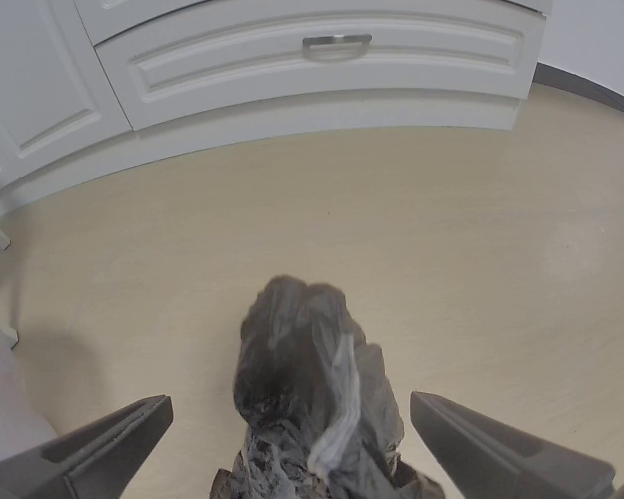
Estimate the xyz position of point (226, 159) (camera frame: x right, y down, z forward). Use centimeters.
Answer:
(-15.5, -17.0, 45.7)

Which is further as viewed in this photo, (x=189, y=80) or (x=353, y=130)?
(x=353, y=130)

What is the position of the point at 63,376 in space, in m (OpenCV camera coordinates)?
(-0.295, 0.148, 0.204)

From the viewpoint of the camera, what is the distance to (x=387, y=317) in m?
0.24

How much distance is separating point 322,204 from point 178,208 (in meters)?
0.22

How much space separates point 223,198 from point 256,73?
8.81 inches

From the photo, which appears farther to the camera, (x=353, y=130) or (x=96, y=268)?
(x=353, y=130)

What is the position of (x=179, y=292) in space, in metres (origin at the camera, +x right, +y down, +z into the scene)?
(-0.152, 0.049, 0.274)

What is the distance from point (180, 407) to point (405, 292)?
0.802ft

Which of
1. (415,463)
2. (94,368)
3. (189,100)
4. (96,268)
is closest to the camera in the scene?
(415,463)

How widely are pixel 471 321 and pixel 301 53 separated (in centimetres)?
44.4

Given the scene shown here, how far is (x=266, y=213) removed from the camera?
349mm

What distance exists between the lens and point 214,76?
380mm

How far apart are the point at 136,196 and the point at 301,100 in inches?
13.71

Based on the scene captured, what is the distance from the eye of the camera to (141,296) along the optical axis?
10.75 inches

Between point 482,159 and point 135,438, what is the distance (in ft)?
1.81

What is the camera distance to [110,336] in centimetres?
23.9

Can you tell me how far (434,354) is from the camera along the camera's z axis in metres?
0.21

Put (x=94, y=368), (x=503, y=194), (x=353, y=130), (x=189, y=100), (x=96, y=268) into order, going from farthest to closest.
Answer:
(x=353, y=130), (x=189, y=100), (x=503, y=194), (x=96, y=268), (x=94, y=368)

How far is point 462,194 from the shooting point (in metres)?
0.35

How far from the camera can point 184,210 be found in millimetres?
370

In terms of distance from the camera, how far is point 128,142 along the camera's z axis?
0.45 metres

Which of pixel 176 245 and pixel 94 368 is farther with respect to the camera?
pixel 176 245
